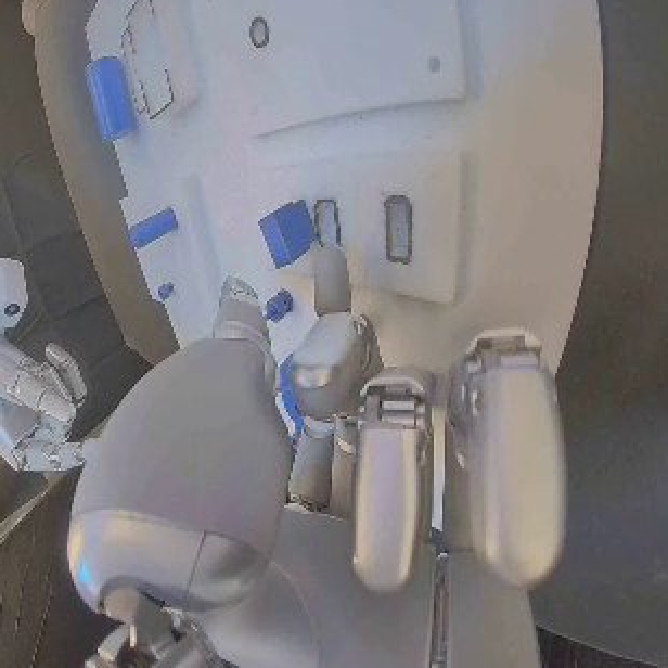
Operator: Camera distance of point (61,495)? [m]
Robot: Its depth is about 0.699 m.
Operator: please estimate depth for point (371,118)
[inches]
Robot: I'd say 4.3 in.
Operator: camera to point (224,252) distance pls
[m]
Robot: Roughly 0.202 m from the viewpoint.
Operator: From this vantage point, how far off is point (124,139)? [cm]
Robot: Roughly 21.7 cm from the viewpoint.
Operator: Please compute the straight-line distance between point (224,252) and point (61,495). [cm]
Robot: That's roughly 115.3 cm.
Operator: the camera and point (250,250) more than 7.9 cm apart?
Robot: yes
